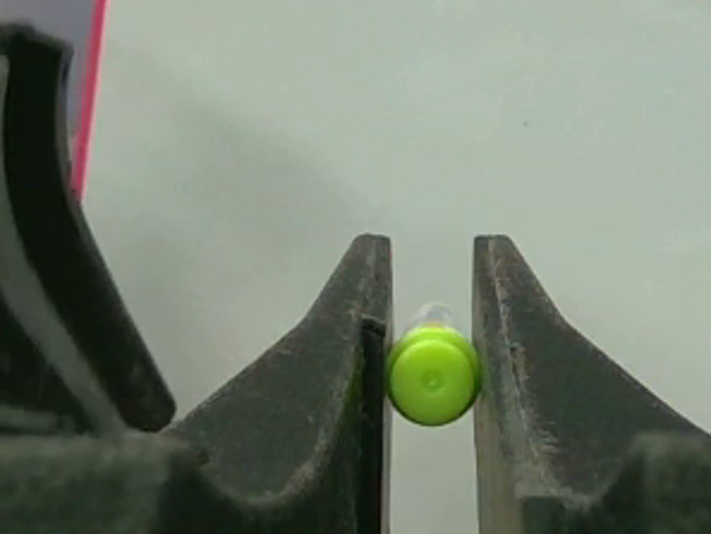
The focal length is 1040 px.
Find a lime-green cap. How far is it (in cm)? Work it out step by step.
Pixel: (436, 369)
Opposite edges: (434, 326), (434, 425)
Apparent size = 425 - 326 = 99 px
Real size ≈ 1.0 cm
Distance = focal length * real size / apparent size = 1040 * 1.0 / 99 = 10.5 cm
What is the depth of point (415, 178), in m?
0.406
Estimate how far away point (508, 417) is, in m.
0.085
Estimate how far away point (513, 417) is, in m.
0.084
